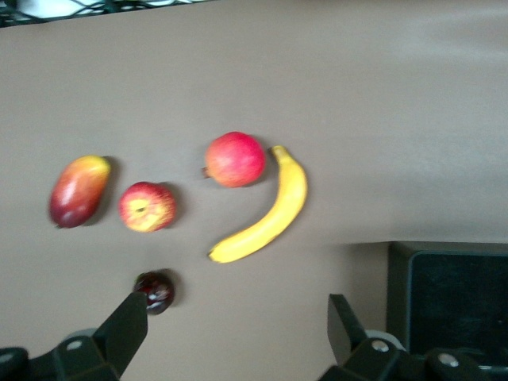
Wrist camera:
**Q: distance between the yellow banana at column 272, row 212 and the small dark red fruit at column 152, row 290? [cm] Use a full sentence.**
The straight-line distance between the yellow banana and the small dark red fruit at column 152, row 290 is 20.2 centimeters.

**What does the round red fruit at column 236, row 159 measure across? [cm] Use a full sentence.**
The round red fruit at column 236, row 159 is roughly 8.0 centimeters across.

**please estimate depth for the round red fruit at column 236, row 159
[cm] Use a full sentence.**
The camera is separated from the round red fruit at column 236, row 159 by 39.1 centimeters.

